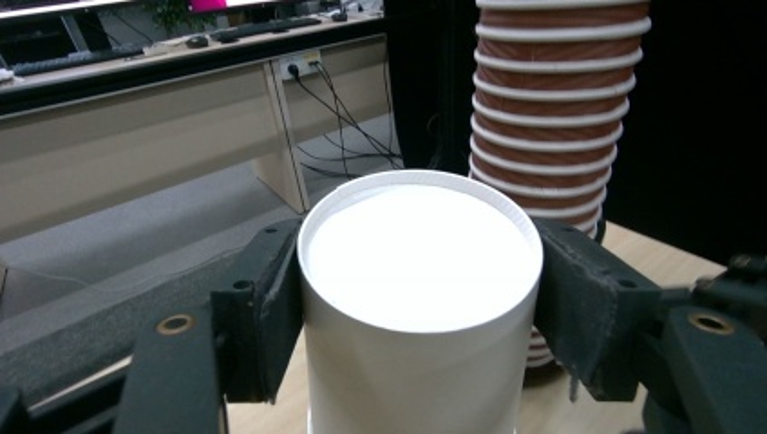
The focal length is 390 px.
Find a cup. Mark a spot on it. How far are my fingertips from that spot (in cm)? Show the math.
Where the fingertips would meet: pixel (419, 239), depth ≈ 11.2 cm
Cup: pixel (420, 272), depth ≈ 8.4 cm
Ahead = object depth - fingertip depth = 8.4 - 11.2 = -2.8 cm
Right of the fingertips ≈ -0.2 cm
Down from the fingertips ≈ 0.5 cm
Distance = √(ahead² + right² + down²) = √((-2.8)² + (-0.2)² + 0.5²) = 2.9 cm
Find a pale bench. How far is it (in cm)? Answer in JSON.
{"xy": [136, 170], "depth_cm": 133.3}
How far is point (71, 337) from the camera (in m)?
1.300
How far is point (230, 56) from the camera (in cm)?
91.4
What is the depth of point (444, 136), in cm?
142.6
